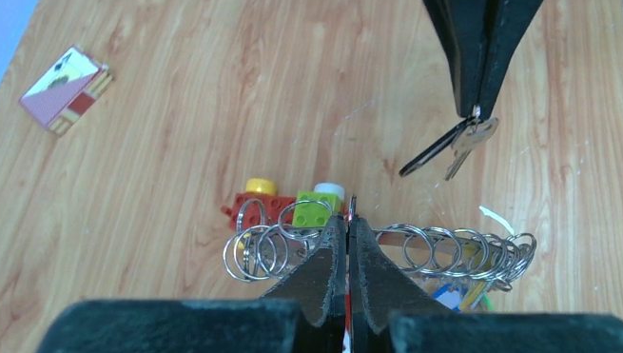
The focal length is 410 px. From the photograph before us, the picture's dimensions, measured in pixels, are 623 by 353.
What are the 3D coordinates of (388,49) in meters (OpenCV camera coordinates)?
(0.078, -0.127, 0.407)

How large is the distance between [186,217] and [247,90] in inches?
5.62

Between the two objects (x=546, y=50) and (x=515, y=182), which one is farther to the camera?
(x=546, y=50)

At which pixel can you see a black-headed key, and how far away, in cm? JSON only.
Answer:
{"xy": [456, 143], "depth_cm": 19.7}

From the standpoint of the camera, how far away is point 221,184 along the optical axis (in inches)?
16.12

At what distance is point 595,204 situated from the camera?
303 mm

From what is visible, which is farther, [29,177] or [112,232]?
[29,177]

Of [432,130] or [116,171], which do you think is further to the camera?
[116,171]

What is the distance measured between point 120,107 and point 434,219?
365 mm

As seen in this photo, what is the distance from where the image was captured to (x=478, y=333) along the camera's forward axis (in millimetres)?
31

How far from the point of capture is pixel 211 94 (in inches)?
17.76

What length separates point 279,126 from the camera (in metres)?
0.413

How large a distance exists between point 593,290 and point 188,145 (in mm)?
386

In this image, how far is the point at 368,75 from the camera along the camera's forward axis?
1.325 ft

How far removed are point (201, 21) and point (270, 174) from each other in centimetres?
22.2

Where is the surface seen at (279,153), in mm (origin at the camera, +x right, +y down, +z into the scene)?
(-30, -22, 402)

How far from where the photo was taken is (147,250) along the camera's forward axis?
1.337ft

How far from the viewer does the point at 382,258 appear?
0.105 metres
